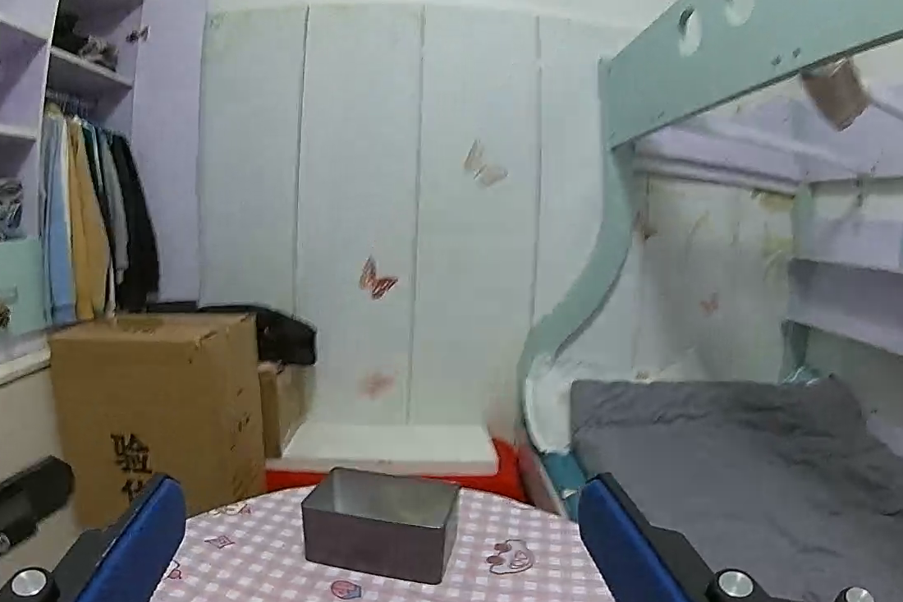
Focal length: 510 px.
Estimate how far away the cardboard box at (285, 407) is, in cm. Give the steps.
Physical span ≈ 24.6 cm
Edges: (285, 365), (285, 447)
Apparent span = 447 − 365 = 82 px
Distance from the camera = focal length × physical span ÷ apparent span = 510 × 24.6 ÷ 82 = 153.0 cm
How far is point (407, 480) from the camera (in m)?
0.527
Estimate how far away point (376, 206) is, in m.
1.599
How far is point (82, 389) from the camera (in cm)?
102.0
